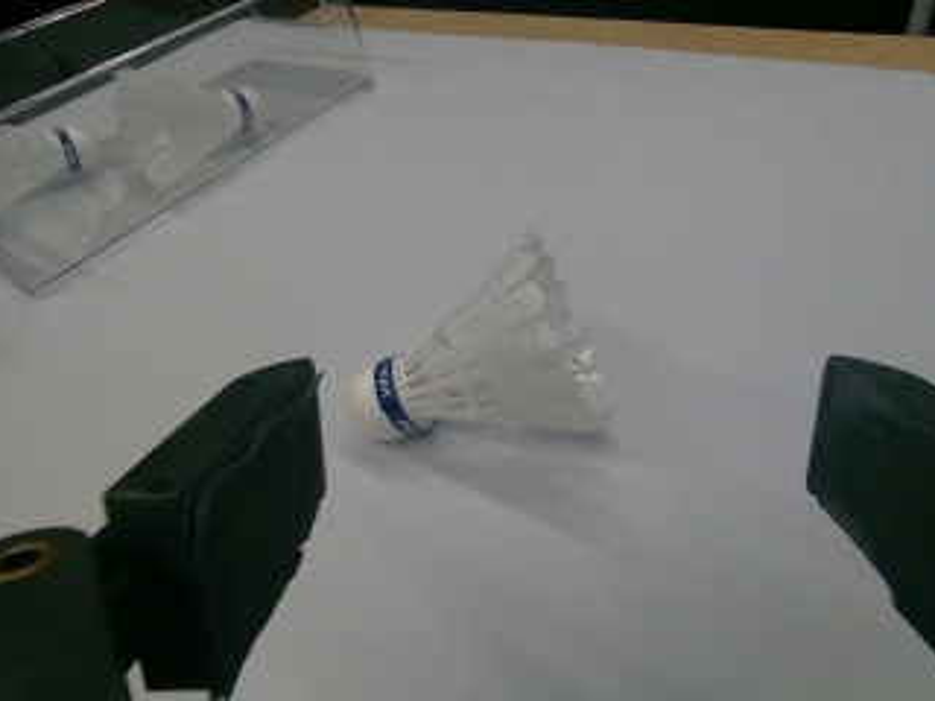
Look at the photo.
Is the white plastic shuttlecock near x=179, y=121's width under 3.6 cm? (yes/no)
Answer: no
How far off is the white plastic shuttlecock near x=179, y=121 from whoever took this picture? [cm]
Answer: 35 cm
